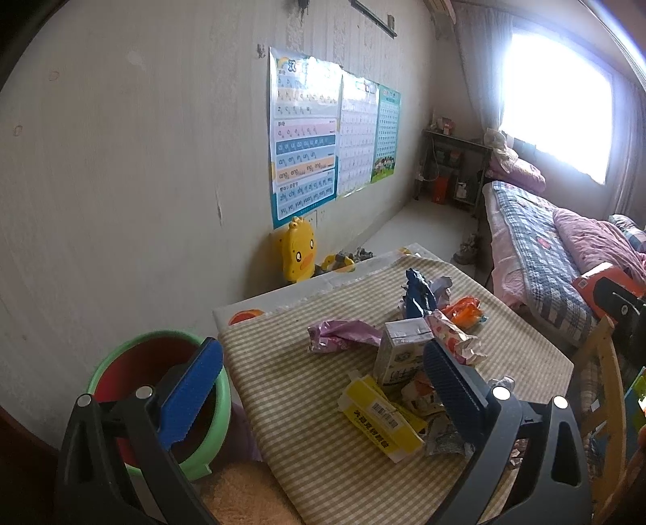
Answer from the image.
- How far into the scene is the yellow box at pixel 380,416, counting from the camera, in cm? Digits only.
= 24.8
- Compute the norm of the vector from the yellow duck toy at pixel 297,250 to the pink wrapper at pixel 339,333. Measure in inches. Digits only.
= 19.2
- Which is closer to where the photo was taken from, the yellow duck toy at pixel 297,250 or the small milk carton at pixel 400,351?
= small milk carton
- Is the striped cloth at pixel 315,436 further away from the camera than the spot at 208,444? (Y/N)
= Y
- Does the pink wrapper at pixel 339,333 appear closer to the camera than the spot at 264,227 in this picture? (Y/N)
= Y
